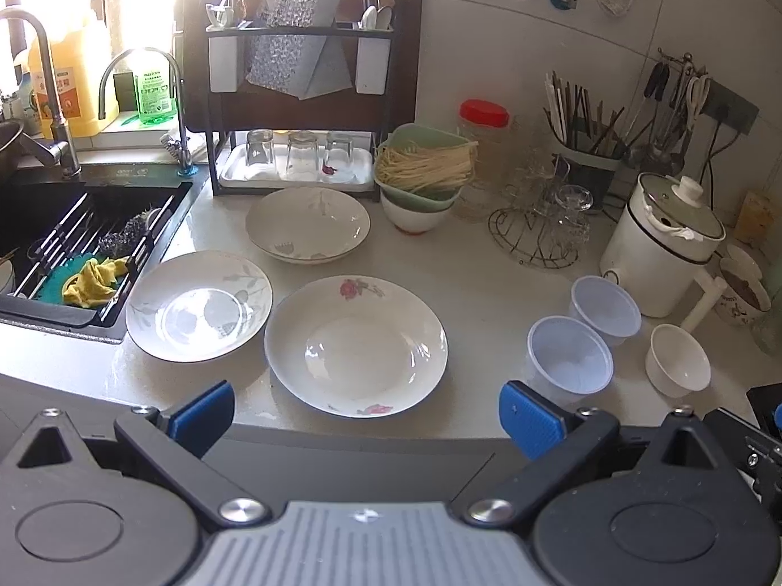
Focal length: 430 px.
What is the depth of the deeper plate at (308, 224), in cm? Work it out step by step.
Actual size ≈ 18.8 cm
Edge pixels: (245, 225), (370, 225)
Size in the image = 370 - 245 = 125 px
Distance = focal length * actual size / size in the image = 430 * 18.8 / 125 = 64.7 cm
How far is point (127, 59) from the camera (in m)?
0.785
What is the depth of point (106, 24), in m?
0.707
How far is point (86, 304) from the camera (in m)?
0.597
